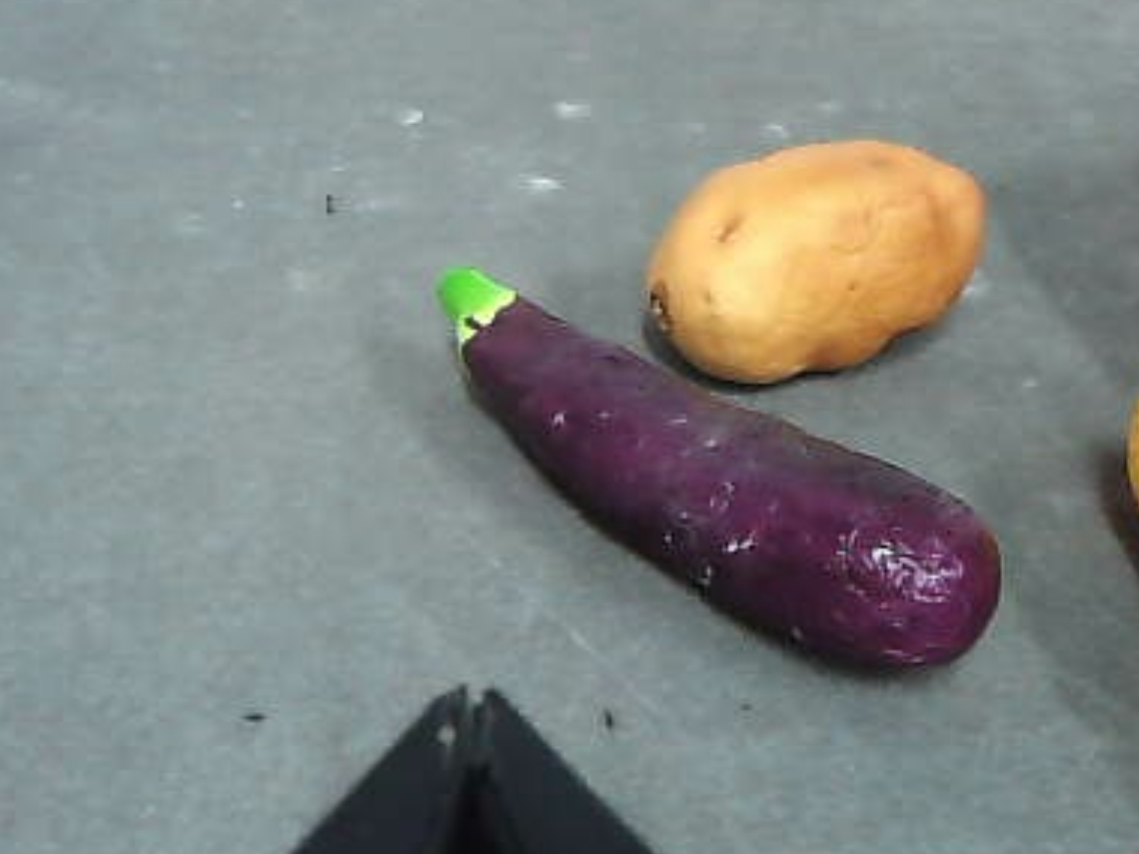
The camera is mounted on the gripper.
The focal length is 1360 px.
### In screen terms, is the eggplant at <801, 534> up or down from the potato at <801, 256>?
down

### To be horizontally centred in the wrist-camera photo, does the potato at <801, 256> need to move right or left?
left

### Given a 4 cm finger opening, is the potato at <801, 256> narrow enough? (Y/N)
N

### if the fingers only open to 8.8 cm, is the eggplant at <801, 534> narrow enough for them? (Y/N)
Y

